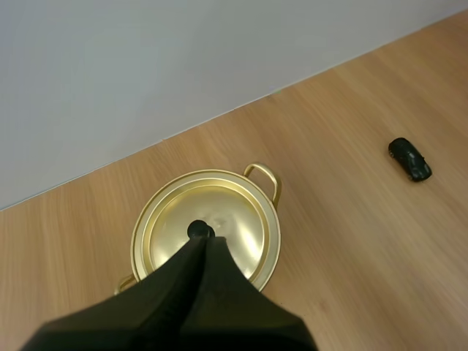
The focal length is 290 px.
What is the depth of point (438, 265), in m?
0.336
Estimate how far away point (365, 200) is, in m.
0.383
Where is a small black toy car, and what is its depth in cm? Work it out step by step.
Location: (409, 158)
Endpoints: (393, 140), (426, 179)
Size in pixels = √((426 - 393)² + (179 - 140)²) = 51 px
Physical size ≈ 6.7 cm
Distance from the camera = focal length × physical size / size in pixels = 290 × 6.7 / 51 = 38.1 cm
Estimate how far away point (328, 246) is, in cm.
36.1
